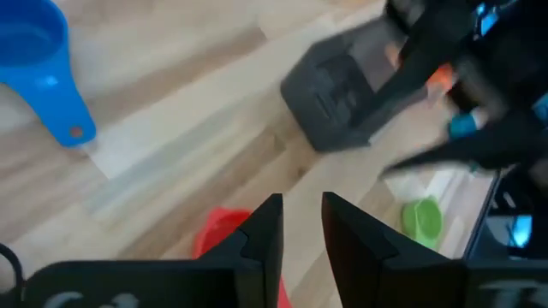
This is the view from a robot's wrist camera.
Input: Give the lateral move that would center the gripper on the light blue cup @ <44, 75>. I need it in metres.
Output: 0.188 to the left
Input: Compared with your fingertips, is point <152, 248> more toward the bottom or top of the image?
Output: bottom
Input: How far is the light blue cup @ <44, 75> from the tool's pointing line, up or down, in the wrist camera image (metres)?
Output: 0.043 up
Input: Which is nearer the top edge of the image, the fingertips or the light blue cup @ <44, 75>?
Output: the light blue cup @ <44, 75>
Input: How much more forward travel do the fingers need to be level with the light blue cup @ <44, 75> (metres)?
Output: 0.121
